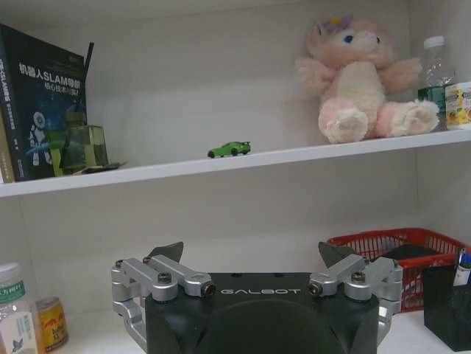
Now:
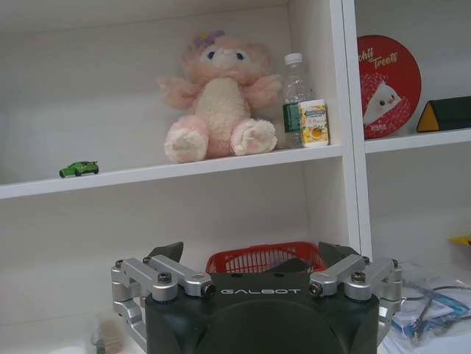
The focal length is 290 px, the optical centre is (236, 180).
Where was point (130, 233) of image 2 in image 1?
[243, 218]
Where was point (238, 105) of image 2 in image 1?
[379, 88]
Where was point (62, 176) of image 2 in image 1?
[212, 157]
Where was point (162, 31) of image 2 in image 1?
[283, 16]
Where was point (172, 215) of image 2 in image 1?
[285, 201]
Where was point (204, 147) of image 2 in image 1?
[366, 127]
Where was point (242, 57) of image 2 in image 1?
[378, 41]
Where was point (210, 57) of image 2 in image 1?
[347, 41]
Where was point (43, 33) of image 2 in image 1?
[167, 18]
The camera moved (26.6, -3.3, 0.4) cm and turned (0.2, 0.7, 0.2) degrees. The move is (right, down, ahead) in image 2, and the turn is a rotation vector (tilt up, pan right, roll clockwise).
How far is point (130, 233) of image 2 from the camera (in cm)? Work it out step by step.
Same point in image 1: (243, 218)
Lens distortion: small
Corrected for the turn = (243, 218) rotated by (-0.2, -0.7, -0.2) degrees = (240, 219)
Parallax in x = 240 - 130 = 110 px
Pixels from centre = 240 - 236 = 4 px
Depth = (focal length * move right - pixels from centre * move ahead) / parallax = (290 * 26.6 - 4 * 0.4) / 110 = (7714 - 1.6) / 110 = 7712.4 / 110 = 70.1 cm
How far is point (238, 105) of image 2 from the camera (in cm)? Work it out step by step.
Same point in image 1: (379, 88)
Lens distortion: small
Corrected for the turn = (379, 88) rotated by (-0.2, -0.7, -0.2) degrees = (374, 89)
Parallax in x = 374 - 238 = 136 px
Pixels from centre = 374 - 236 = 138 px
Depth = (focal length * move right - pixels from centre * move ahead) / parallax = (290 * 26.6 - 138 * 0.4) / 136 = (7714 - 55.2) / 136 = 7658.8 / 136 = 56.3 cm
